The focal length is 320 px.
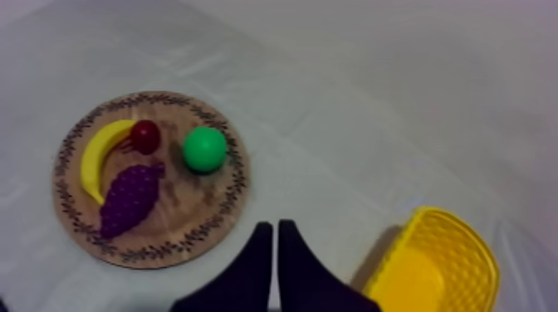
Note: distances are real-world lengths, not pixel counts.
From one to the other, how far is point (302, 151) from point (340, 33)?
0.251m

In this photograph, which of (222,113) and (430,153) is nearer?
(222,113)

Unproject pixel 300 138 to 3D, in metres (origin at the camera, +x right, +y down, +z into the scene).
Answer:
(0.020, -0.032, 0.550)

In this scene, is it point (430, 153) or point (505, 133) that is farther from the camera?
point (430, 153)

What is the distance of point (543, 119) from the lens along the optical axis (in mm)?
452

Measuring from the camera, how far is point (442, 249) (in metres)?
0.452

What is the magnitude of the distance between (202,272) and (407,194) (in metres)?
0.363

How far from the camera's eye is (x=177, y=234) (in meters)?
0.400

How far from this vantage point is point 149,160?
45.6 centimetres

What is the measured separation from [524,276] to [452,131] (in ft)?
1.125

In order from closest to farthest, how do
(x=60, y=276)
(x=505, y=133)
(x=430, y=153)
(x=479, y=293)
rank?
(x=60, y=276), (x=479, y=293), (x=505, y=133), (x=430, y=153)

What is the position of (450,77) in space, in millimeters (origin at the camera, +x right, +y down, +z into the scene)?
(297, -146, 525)

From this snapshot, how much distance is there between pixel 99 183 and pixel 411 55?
0.562 metres

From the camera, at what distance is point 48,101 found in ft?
1.538

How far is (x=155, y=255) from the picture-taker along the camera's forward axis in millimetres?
373

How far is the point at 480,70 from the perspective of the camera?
48.6 centimetres

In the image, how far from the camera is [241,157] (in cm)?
48.7

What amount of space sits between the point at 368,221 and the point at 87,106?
516 mm

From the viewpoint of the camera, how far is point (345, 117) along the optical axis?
1.988 ft

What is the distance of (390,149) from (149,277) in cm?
46.5

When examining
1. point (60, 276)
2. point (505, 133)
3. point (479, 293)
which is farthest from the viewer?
point (505, 133)

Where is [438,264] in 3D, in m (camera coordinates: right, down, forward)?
(0.242, 0.173, 0.461)
